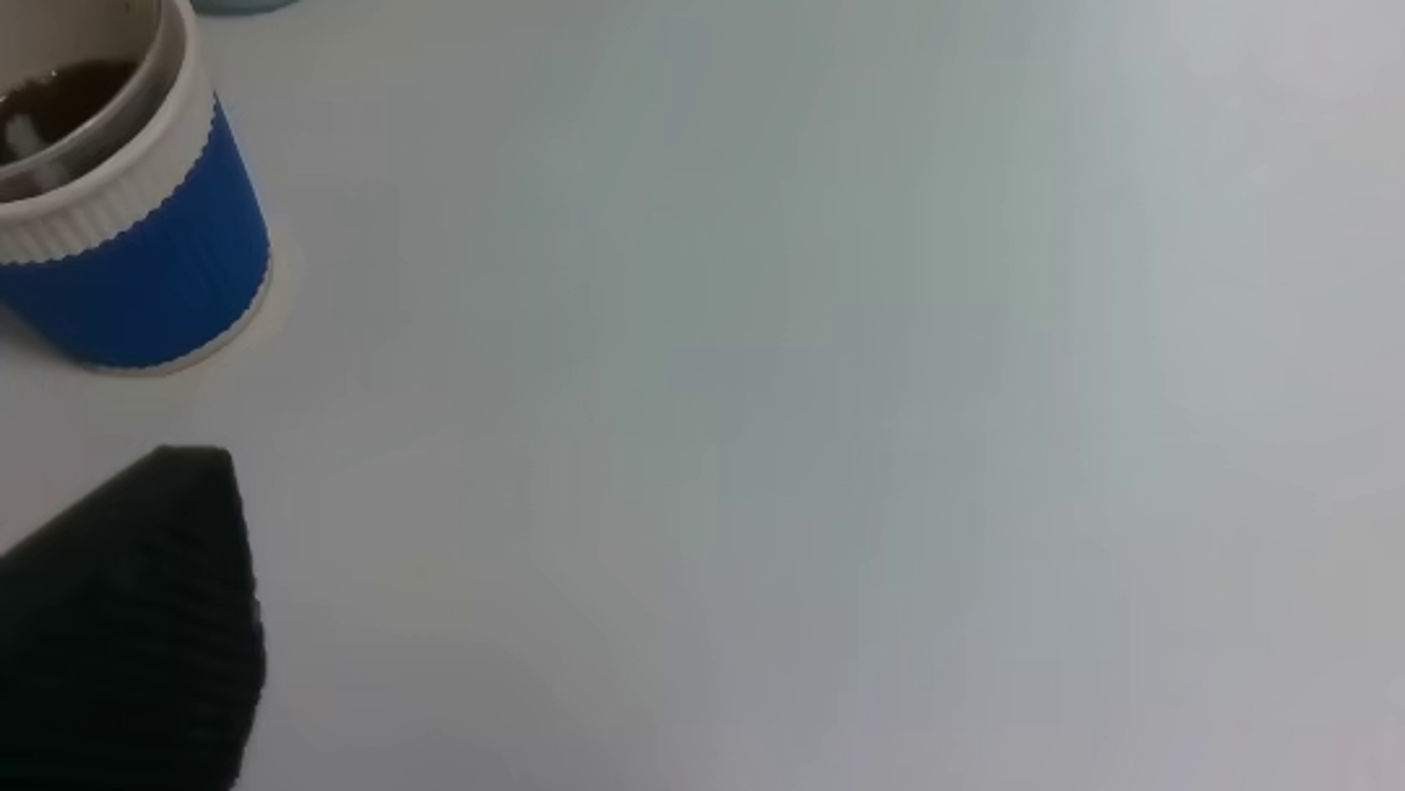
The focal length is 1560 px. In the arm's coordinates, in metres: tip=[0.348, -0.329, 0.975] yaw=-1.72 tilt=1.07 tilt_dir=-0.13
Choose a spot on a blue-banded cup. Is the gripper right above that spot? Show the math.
Blue-banded cup: pixel (120, 214)
Going straight down, the gripper lands: below the picture
Error right in the picture ≈ -0.157 m
Error up in the picture ≈ 0.153 m
Picture right, in the arm's axes = (cos(yaw), sin(yaw)) = (cos(-1.72), sin(-1.72)) = (-0.149, -0.989)
Picture up, in the arm's axes = (-sin(yaw), cos(yaw)) = (0.989, -0.149)
Move = error right * picture right + error up * picture up = -0.157 * (-0.149, -0.989) + 0.153 * (0.989, -0.149) = (0.175, 0.132) m
Goal = tip + move = (0.348, -0.329) + (0.175, 0.132) = (0.523, -0.197) m
Length of the move = sqrt(0.175^2 + 0.132^2) = 0.219 m
Lined up (within 0.02 m)? 0.219 >= 0.02, so no
